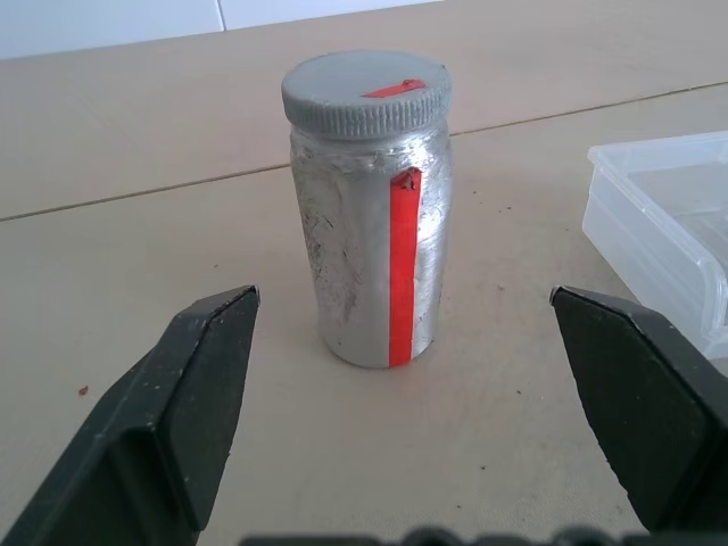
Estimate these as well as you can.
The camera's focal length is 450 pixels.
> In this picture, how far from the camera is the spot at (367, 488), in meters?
0.146 m
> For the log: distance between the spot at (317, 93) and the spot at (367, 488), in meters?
0.122 m
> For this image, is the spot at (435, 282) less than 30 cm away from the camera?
Yep
